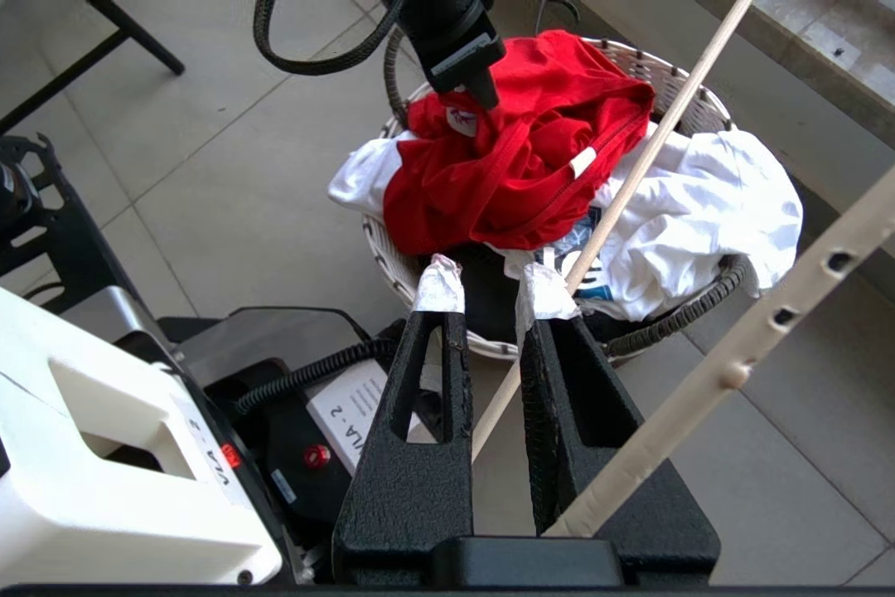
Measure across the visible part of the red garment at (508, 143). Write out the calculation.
True size ≈ 25.4 cm
Opposite edges: (428, 252), (584, 42)
Size in the image = √((584 − 428)² + (252 − 42)²) = 262 px
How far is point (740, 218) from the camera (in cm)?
44.4
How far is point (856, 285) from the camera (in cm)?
73.7
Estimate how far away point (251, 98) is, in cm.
107.0
